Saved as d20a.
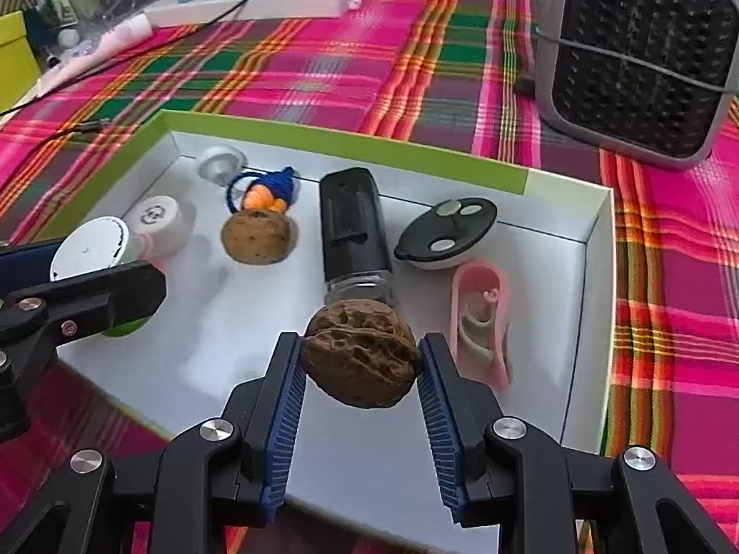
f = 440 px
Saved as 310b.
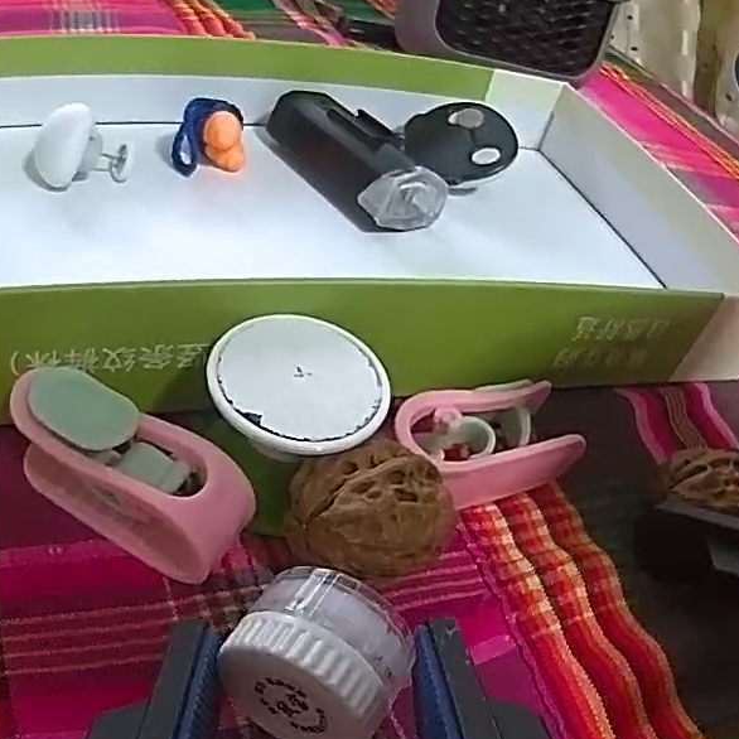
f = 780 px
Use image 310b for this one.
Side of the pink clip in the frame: left.
